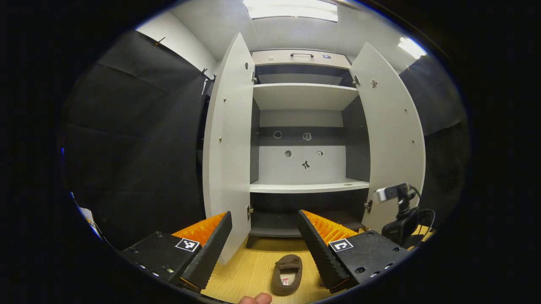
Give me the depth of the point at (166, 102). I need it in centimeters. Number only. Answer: 71.0
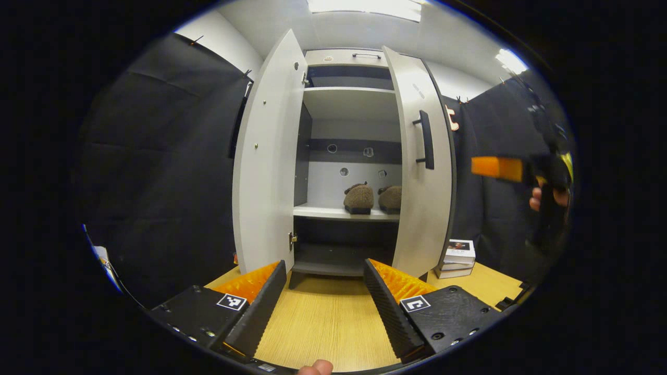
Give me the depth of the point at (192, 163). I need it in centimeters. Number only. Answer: 66.8
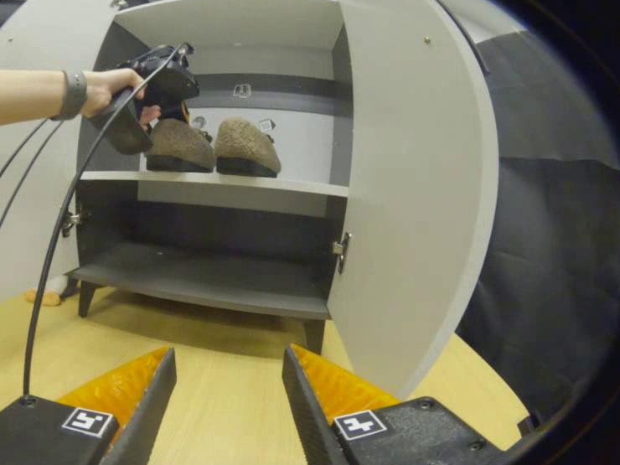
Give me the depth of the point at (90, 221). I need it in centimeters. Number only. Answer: 38.9
